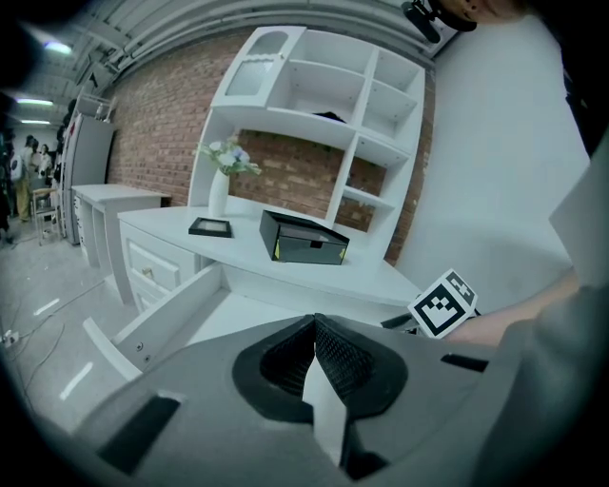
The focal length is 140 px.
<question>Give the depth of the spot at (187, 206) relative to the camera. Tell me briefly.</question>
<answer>57.4 cm, roughly.</answer>
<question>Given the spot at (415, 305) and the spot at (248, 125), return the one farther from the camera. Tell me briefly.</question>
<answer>The spot at (248, 125) is further.</answer>
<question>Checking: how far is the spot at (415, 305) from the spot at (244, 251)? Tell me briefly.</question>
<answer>About 33.6 cm.</answer>
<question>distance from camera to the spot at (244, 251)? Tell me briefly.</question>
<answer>The spot at (244, 251) sits about 30.9 cm away.</answer>
